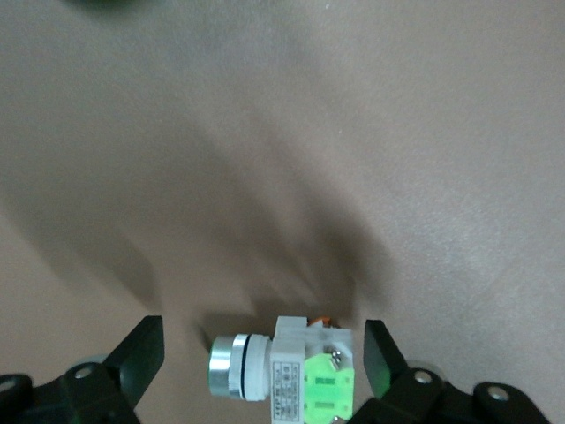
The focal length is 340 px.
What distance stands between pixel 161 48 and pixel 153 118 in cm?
2.8

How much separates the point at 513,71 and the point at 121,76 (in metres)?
0.16

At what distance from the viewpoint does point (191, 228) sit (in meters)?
0.15

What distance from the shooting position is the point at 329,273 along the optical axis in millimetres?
153

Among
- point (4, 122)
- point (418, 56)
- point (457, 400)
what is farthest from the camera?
point (4, 122)

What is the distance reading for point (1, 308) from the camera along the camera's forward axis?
0.17 metres

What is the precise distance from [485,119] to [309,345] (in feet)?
0.38

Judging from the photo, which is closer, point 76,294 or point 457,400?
point 457,400

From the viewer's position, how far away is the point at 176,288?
162 mm

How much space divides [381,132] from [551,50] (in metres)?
0.07

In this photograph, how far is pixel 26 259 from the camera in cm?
16.5

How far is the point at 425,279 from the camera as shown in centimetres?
14.9

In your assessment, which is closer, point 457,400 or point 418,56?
point 457,400

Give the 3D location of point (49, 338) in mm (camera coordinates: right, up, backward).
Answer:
(-121, -63, -174)

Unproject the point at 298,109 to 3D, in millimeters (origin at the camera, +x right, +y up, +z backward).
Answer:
(5, 43, -139)

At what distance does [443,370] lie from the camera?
0.16m

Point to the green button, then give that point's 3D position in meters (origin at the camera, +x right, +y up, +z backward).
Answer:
(286, 375), at (0.000, -0.064, -0.137)

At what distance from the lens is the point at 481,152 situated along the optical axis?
136 millimetres
